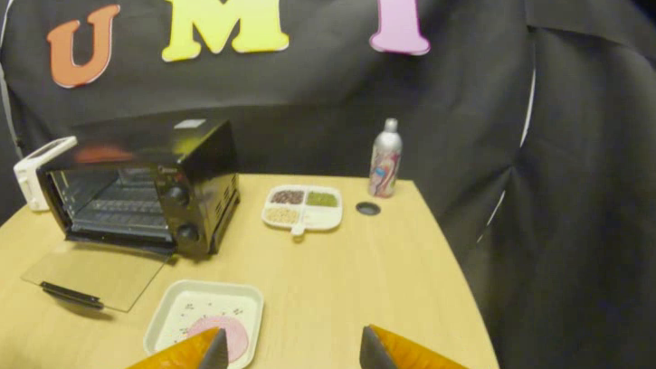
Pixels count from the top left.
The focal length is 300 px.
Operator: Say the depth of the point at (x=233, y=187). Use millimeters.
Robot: 584
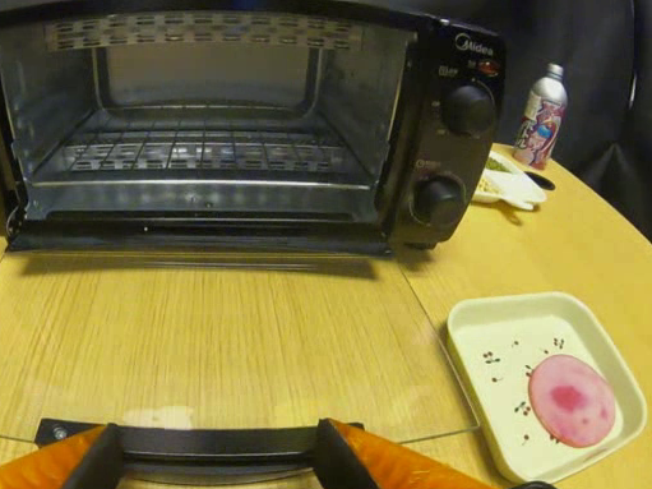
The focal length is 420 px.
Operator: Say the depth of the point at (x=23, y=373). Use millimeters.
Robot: 156
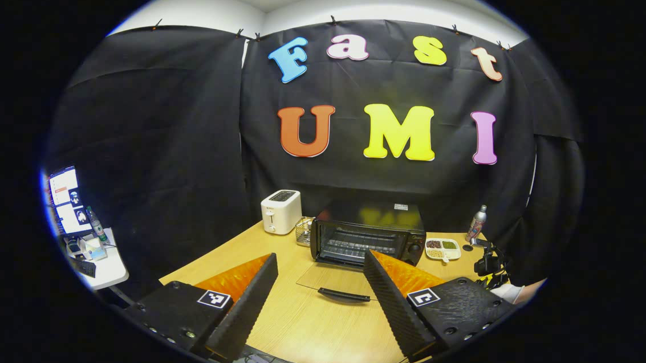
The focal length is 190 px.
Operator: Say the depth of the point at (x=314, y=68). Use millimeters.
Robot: 771
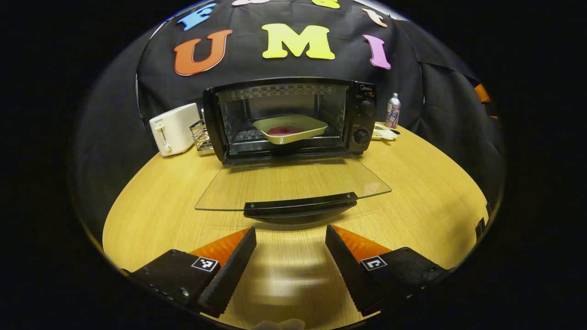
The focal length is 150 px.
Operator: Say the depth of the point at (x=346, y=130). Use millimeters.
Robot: 259
